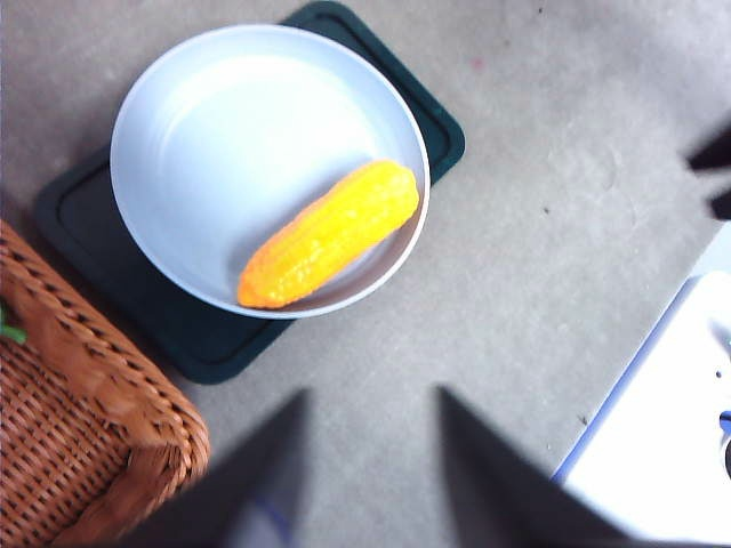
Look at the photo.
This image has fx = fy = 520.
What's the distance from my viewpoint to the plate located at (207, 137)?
35.7 cm
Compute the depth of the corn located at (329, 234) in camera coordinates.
31.7 cm
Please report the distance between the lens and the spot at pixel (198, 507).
7.4 cm
